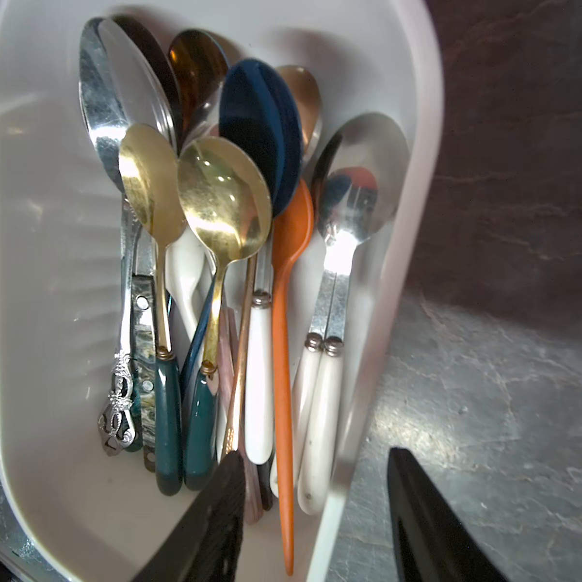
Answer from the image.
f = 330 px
With a tolerance of 4 centimetres, is the gripper pointed at the spoon at 358,176?
no
Compute the distance along the gripper's forward axis from the finger tips to the spoon at 358,176.
7.8 centimetres
